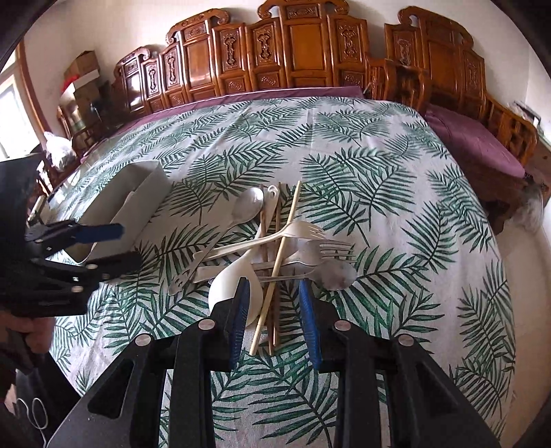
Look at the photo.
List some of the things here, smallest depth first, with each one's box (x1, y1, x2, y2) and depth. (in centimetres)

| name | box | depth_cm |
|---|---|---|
| white plastic spoon | [208, 185, 279, 326] | 17.8 |
| wooden chopstick | [249, 181, 301, 356] | 17.8 |
| wooden chopstick | [268, 182, 281, 348] | 18.2 |
| metal spoon | [258, 259, 357, 291] | 18.8 |
| metal fork | [192, 240, 355, 283] | 19.6 |
| beige plastic fork | [194, 221, 326, 261] | 21.0 |
| wooden chopstick | [259, 185, 274, 356] | 21.6 |
| cardboard box | [65, 161, 172, 264] | 24.2 |
| metal spoon | [168, 187, 264, 295] | 26.8 |
| purple seat cushion | [116, 86, 364, 135] | 84.9 |

